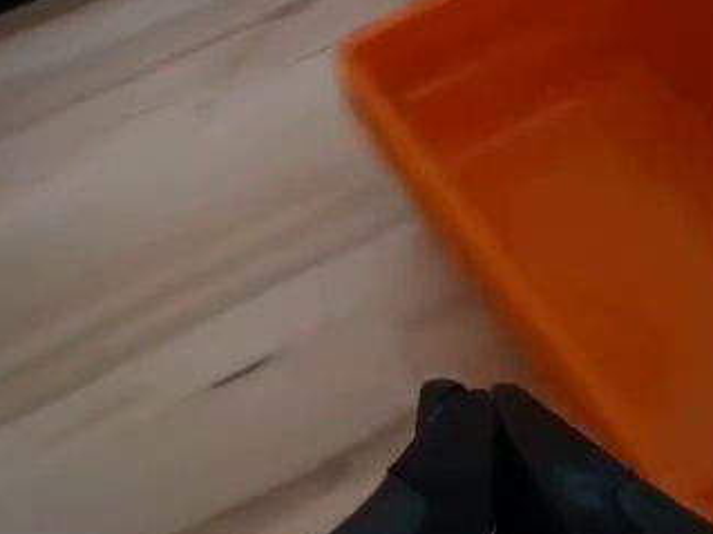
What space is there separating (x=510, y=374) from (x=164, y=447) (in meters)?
0.107

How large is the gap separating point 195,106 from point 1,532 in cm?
15.9

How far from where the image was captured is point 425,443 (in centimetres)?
8.1

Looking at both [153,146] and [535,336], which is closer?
[535,336]

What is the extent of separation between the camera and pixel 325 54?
288 millimetres

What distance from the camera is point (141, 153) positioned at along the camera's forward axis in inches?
10.92

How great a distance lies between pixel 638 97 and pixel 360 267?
0.115 metres

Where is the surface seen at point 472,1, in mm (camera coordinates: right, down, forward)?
(33, -75, 204)

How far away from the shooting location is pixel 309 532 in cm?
20.6

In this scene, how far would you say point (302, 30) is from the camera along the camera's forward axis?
0.968ft

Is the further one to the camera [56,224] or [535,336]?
[56,224]

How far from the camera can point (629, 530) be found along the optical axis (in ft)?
0.198

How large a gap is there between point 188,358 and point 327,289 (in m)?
0.049

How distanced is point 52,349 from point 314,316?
86 mm

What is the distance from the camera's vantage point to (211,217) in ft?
0.853

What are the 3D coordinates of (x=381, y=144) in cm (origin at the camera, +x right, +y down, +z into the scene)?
(0.7, -3.4, 20.1)

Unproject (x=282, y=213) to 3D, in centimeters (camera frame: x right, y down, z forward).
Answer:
(-2.5, -1.8, 25.7)

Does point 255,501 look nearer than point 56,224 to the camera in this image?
Yes

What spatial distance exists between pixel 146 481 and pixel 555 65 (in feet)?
0.602

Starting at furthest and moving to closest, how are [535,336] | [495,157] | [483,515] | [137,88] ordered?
[137,88]
[495,157]
[535,336]
[483,515]

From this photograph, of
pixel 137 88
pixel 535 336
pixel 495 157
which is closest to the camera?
pixel 535 336

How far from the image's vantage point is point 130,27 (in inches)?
12.11

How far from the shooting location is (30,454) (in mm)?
228
